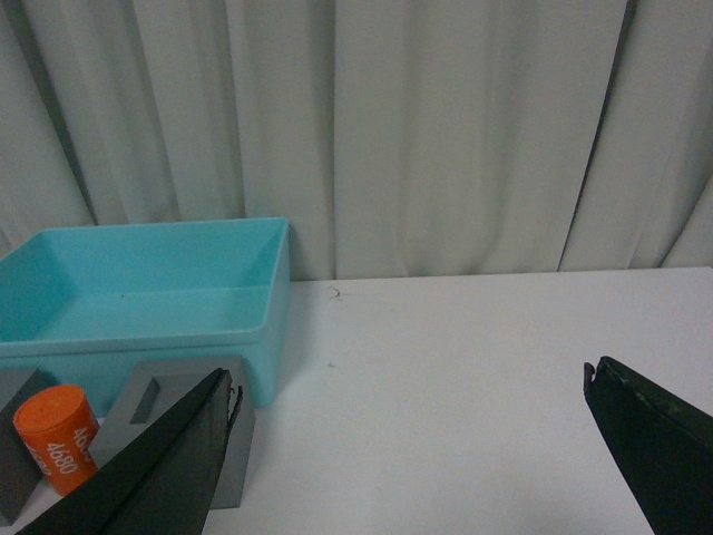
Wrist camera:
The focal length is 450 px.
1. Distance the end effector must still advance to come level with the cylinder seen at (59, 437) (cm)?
14.2 centimetres
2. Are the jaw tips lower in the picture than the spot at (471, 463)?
no
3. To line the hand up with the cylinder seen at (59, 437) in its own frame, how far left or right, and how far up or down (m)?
left 0.227 metres, then down 0.196 metres
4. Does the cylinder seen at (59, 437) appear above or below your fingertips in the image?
below
